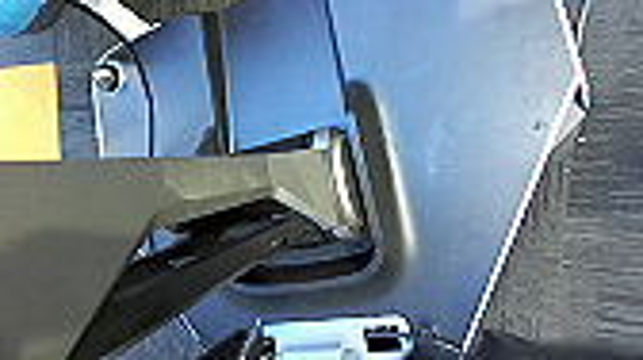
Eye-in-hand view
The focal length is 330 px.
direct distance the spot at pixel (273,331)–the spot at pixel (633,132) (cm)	65
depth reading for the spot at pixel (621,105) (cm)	55
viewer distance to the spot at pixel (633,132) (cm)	54
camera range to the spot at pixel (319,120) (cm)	45
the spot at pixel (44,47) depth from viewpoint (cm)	89
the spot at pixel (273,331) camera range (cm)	44
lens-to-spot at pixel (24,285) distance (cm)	10
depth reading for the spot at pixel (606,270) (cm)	58
